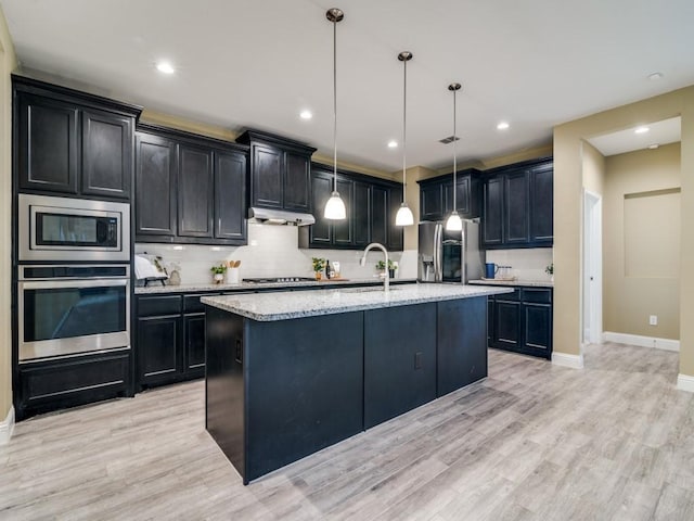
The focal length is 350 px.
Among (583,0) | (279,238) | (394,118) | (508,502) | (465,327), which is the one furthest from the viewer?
(279,238)

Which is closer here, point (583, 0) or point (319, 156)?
point (583, 0)

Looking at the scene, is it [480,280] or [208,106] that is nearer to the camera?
[208,106]

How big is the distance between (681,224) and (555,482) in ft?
9.54

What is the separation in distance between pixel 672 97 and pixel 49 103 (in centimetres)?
553

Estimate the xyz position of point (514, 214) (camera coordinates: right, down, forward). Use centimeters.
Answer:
(233, -64, 486)

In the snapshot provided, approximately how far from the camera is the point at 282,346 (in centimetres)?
203

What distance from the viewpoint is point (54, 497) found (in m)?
1.81

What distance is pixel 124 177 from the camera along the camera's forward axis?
10.3 ft

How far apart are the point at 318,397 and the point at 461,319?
166 centimetres

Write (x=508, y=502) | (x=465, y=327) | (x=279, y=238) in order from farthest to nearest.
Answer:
(x=279, y=238)
(x=465, y=327)
(x=508, y=502)

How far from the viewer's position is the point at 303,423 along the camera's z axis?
2127 millimetres

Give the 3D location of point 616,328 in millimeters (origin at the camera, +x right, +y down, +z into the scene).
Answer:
(4007, 1008, 5203)

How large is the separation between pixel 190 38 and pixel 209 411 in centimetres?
270

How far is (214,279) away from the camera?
4.28 meters

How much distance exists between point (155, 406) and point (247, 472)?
4.95 feet

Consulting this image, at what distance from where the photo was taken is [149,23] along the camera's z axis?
7.93 feet

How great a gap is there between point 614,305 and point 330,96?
5.06 m

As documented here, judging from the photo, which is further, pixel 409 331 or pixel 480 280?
pixel 480 280

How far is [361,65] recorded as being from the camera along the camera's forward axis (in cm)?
293

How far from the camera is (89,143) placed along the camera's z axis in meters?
2.97

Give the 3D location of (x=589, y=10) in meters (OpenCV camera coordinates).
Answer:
(1.58, -1.63, 2.29)

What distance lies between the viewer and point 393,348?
8.59 ft
